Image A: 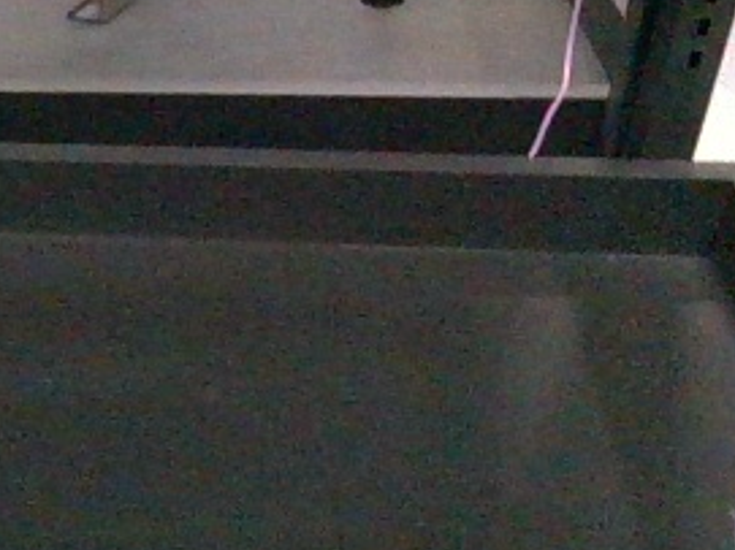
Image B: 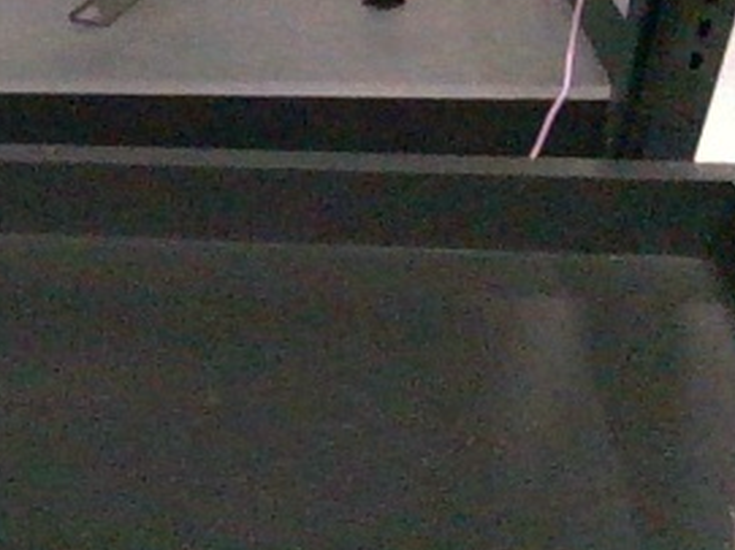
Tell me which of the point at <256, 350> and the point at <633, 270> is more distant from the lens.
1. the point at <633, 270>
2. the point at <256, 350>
1

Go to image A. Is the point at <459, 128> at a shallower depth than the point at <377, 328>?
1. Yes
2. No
2

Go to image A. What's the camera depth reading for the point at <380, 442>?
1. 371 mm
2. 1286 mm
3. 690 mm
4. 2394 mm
3

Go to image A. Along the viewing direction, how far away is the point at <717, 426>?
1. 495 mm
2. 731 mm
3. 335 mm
2

